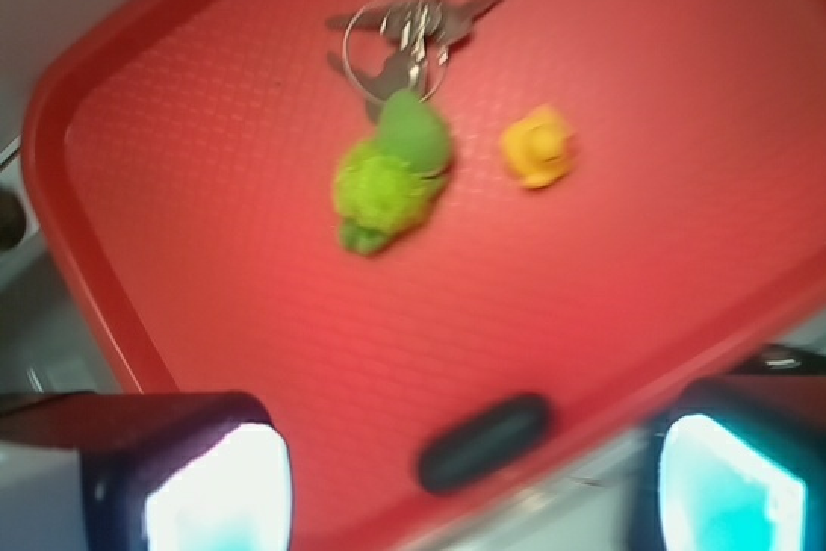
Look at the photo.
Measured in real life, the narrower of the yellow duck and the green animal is the yellow duck.
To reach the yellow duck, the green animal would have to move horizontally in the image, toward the right.
